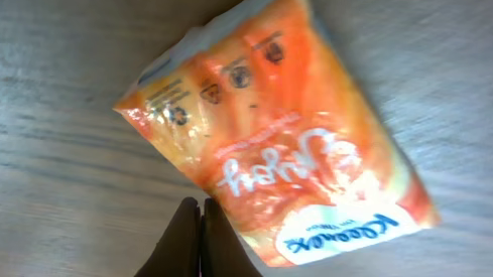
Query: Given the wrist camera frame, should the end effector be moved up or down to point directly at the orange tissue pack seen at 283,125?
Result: up
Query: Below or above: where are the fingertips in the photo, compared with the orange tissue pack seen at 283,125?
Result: below
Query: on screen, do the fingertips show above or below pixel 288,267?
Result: above
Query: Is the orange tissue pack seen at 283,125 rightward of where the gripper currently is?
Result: yes
